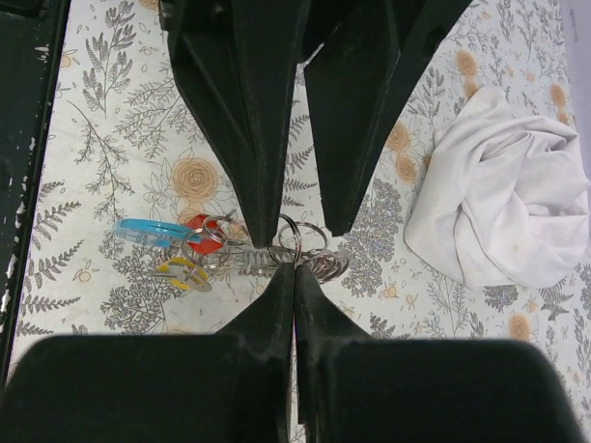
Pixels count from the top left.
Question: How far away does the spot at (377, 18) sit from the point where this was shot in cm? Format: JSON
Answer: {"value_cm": 12.1}

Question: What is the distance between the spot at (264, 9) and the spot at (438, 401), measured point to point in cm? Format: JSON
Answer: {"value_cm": 9.4}

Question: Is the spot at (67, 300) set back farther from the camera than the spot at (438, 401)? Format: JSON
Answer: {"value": true}

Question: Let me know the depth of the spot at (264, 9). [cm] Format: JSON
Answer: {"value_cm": 9.3}

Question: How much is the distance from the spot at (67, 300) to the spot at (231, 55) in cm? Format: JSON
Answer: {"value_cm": 23.5}

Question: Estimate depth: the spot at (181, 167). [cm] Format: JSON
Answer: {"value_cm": 32.5}

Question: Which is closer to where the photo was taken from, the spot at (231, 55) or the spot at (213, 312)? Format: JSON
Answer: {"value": "spot at (231, 55)"}

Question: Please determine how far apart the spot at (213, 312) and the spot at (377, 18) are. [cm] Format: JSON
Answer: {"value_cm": 25.7}

